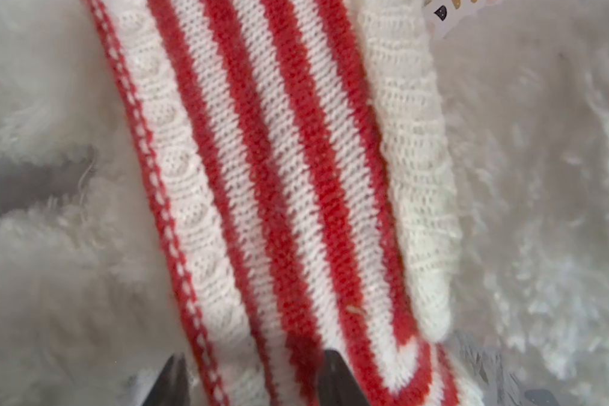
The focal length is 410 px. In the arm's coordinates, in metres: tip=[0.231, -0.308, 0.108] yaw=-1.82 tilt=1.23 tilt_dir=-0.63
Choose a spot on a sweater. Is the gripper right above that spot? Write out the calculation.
Sweater: at (266, 119)
Spot straight below the gripper: (250, 384)
Gap right in the image: about -0.020 m, ignoring height (the point only appears right of the landing spot because of the viewpoint)
Gap up in the image: about 0.047 m
Image right, in the arm's axes = (cos(yaw), sin(yaw)) = (cos(-1.82), sin(-1.82)) = (-0.247, -0.969)
Image up, in the arm's axes = (-sin(yaw), cos(yaw)) = (0.969, -0.247)
Move = gap right * image right + gap up * image up = -0.020 * (-0.247, -0.969) + 0.047 * (0.969, -0.247) = (0.050, 0.008) m
New position = tip + move = (0.231, -0.308) + (0.050, 0.008) = (0.281, -0.300) m
Length of the move = sqrt(0.050^2 + 0.008^2) = 0.051 m
Lined up (within 0.02 m)? 0.051 >= 0.02, so no
